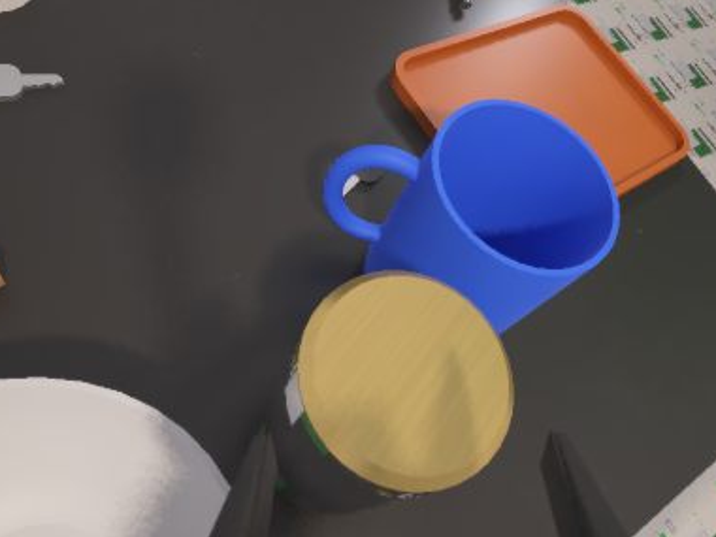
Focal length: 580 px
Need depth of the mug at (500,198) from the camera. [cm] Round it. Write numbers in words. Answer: thirty-two centimetres
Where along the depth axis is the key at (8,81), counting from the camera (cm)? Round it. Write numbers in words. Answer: thirty-one centimetres
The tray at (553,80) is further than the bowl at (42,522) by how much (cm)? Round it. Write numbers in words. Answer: twenty-one centimetres
